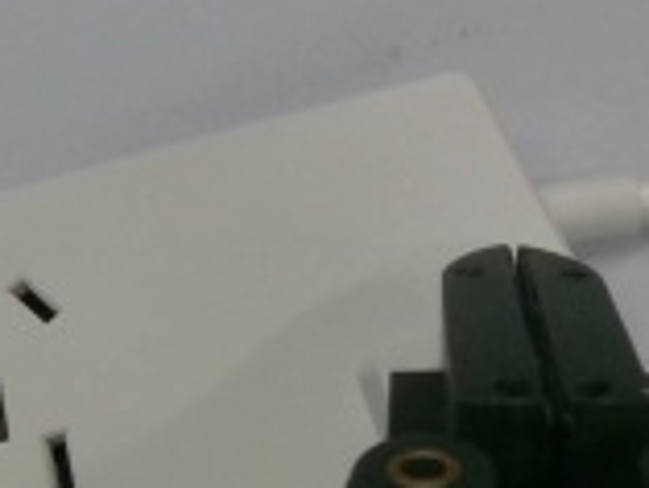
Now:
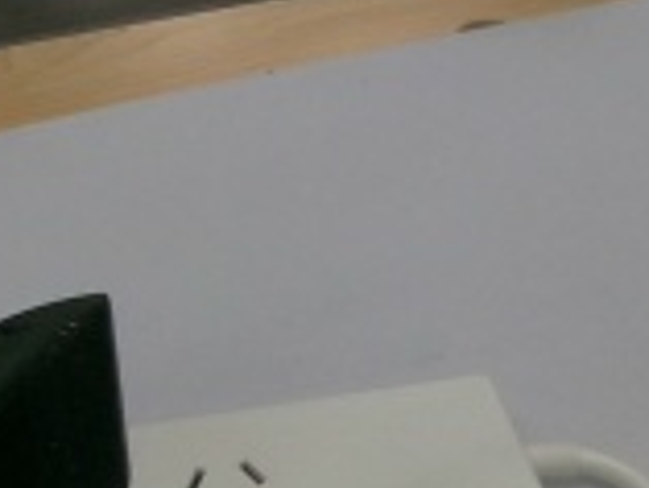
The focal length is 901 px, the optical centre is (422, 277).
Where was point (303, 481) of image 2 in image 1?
[129, 306]
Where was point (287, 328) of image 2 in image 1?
[146, 39]
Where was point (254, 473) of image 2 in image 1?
[37, 301]
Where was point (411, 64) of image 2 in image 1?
out of view
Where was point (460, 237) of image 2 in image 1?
out of view
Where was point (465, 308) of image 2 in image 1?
out of view
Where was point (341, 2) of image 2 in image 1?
out of view
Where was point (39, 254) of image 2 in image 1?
out of view
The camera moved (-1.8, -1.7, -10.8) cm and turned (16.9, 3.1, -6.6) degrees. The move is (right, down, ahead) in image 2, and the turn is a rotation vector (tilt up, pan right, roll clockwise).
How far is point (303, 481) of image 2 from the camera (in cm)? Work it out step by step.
In image 1: (129, 306)
Lens distortion: small
With the camera's turn undone = (129, 306) rotated by (-16.9, -3.1, 6.6) degrees = (40, 545)
Disparity in x = 40 - 303 = -263 px
Pixels from centre = 40 - 422 = -382 px
Depth = (focal length · move right - pixels from centre · move ahead) / disparity = (901 · (-1.8) - (-382) · (-10.8)) / (-263) = (-1621.8 - 4125.6) / (-263) = -5747.4 / (-263) = 21.9 cm
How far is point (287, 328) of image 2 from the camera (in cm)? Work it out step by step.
In image 1: (146, 39)
Lens distortion: small
With the camera's turn undone = (146, 39) rotated by (-16.9, -3.1, 6.6) degrees = (117, 276)
Disparity in x = 117 - 287 = -170 px
Pixels from centre = 117 - 422 = -305 px
Depth = (focal length · move right - pixels from centre · move ahead) / disparity = (901 · (-1.8) - (-305) · (-10.8)) / (-170) = (-1621.8 - 3294) / (-170) = -4915.8 / (-170) = 28.9 cm
